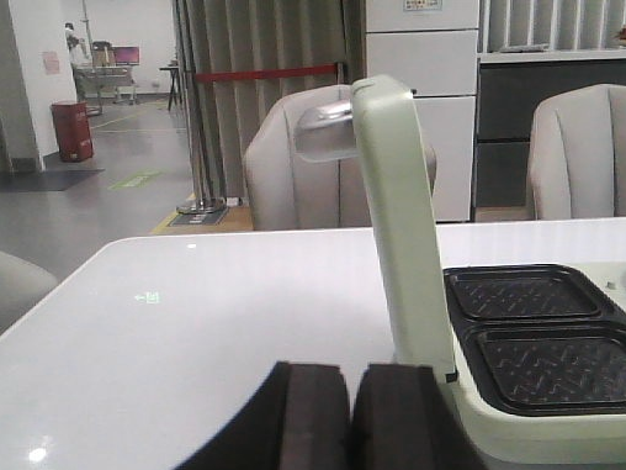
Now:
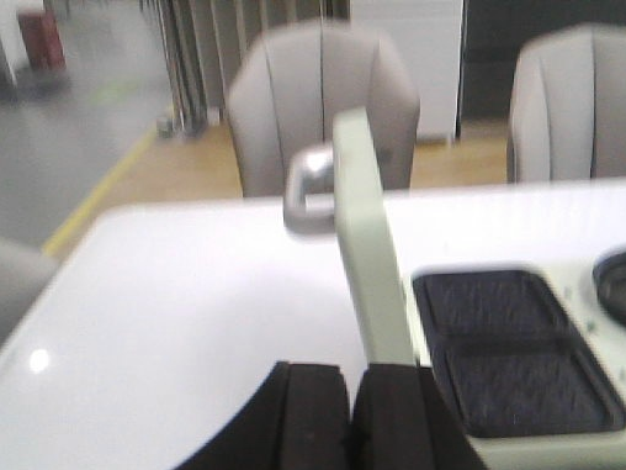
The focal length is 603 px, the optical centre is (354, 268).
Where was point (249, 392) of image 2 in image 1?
[253, 392]
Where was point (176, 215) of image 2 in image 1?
[187, 241]
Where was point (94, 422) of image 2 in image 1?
[76, 419]
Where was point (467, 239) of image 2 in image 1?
[492, 259]
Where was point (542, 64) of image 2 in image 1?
[559, 115]
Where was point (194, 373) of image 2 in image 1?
[193, 374]
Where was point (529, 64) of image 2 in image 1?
[546, 115]
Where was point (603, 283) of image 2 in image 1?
out of view
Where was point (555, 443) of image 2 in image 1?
[614, 418]
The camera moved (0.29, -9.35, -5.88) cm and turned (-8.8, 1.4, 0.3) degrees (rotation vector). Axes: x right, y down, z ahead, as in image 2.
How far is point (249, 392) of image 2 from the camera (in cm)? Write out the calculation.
Same point in image 1: (253, 392)
Lens distortion: small
Corrected for the turn = (253, 392) rotated by (8.8, -1.4, -0.3) degrees = (240, 299)
Shift in y = 299 - 392 = -93 px
Pixels from centre = 299 - 268 = 31 px
Depth = (focal length * move down - pixels from centre * move ahead) / shift = (603 * (-9.35) - 31 * (-5.88)) / (-93) = (-5638.05 - (-182.28)) / (-93) = -5455.77 / (-93) = 58.7 cm
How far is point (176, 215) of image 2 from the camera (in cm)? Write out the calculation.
Same point in image 1: (187, 241)
Lens distortion: small
Corrected for the turn = (187, 241) rotated by (8.8, -1.4, -0.3) degrees = (167, 147)
Shift in y = 147 - 215 = -68 px
Pixels from centre = 147 - 268 = -121 px
Depth = (focal length * move down - pixels from centre * move ahead) / shift = (603 * (-9.35) - (-121) * (-5.88)) / (-68) = (-5638.05 - 711.48) / (-68) = -6349.53 / (-68) = 93.4 cm
